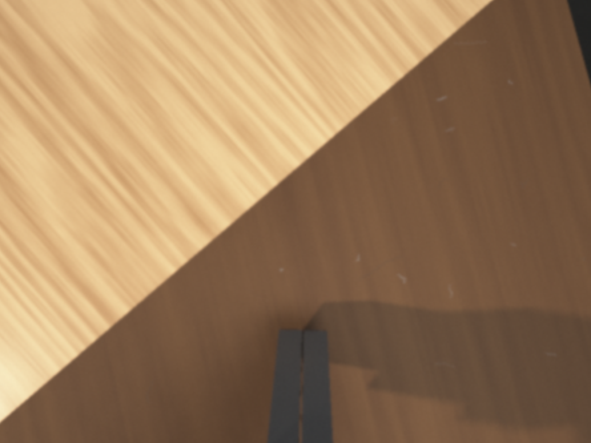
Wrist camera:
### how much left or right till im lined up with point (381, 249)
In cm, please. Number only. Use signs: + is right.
3.1

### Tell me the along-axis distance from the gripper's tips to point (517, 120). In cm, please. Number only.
7.2

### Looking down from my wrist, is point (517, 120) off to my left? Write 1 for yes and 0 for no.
0

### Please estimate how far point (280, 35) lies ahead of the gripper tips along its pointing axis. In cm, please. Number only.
8.3

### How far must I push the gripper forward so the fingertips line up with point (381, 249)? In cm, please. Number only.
3.1

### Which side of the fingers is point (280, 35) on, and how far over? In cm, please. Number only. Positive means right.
-1.2

